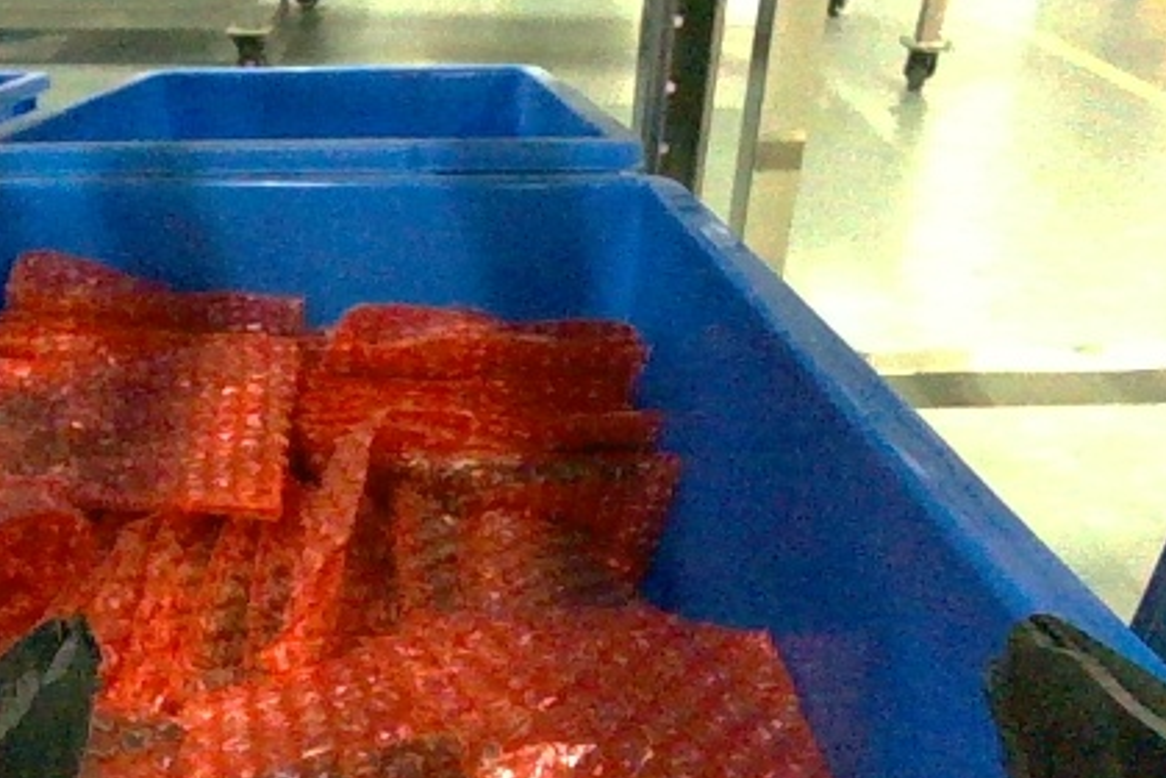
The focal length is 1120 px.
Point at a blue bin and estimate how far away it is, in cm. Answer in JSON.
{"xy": [473, 118], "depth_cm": 99.4}
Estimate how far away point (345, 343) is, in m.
0.462
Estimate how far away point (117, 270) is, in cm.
51.7
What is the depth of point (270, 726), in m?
0.284
